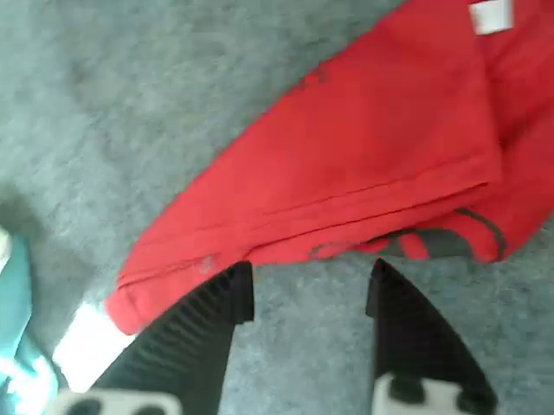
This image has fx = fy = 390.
deeper of the spot at pixel x=158, y=213 and the red shirt at x=363, y=165	the spot at pixel x=158, y=213
the spot at pixel x=390, y=180 z-depth	0.21 m
closer one (the spot at pixel x=542, y=63, the spot at pixel x=126, y=238)	the spot at pixel x=542, y=63
real distance the spot at pixel x=239, y=354 to the red shirt at x=363, y=165	0.15 m
distance camera to the spot at pixel x=239, y=354	0.26 m
the spot at pixel x=351, y=334 depth value	0.25 m
the spot at pixel x=123, y=60 distance from viewpoint	0.25 m
